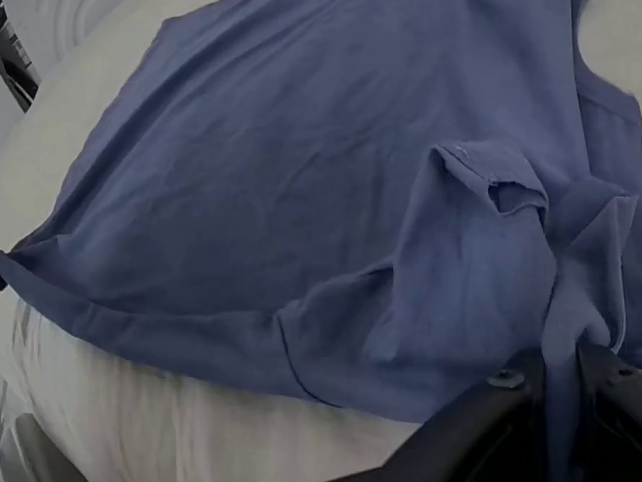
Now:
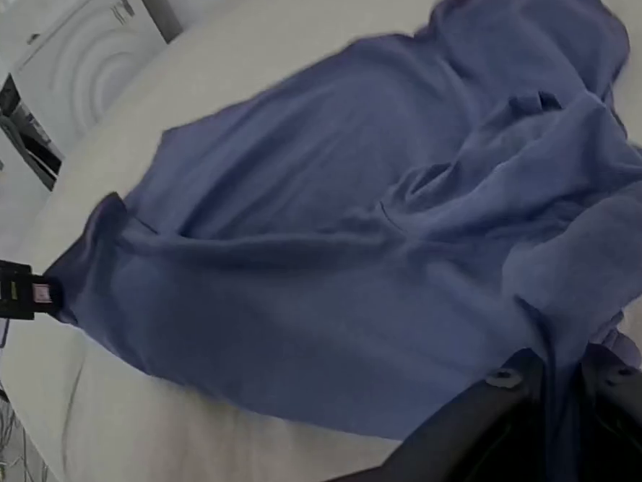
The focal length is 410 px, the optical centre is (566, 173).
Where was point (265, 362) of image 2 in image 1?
[255, 156]
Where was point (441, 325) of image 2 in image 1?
[432, 104]
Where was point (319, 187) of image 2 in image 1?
[324, 31]
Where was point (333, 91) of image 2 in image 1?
out of view
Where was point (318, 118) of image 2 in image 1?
out of view
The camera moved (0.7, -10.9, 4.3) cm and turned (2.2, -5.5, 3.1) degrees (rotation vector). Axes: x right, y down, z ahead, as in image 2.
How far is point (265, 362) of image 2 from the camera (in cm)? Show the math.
Same point in image 1: (255, 156)
Lens distortion: too large to triangulate
Depth by eye ≈ 19.2 cm
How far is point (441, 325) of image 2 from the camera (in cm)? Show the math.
Same point in image 1: (432, 104)
Lens distortion: too large to triangulate
Depth by eye ≈ 20.1 cm
